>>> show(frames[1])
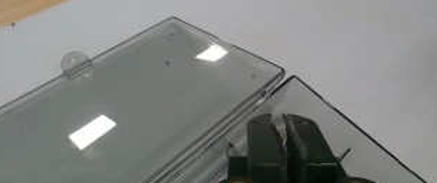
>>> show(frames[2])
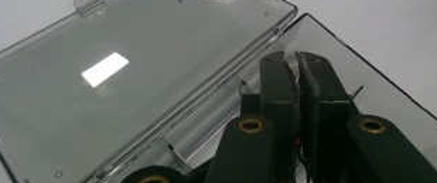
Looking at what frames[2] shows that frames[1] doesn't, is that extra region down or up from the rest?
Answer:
down
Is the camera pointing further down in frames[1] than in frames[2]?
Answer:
no
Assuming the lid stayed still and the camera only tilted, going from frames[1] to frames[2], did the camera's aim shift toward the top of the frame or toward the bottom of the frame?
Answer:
toward the bottom of the frame
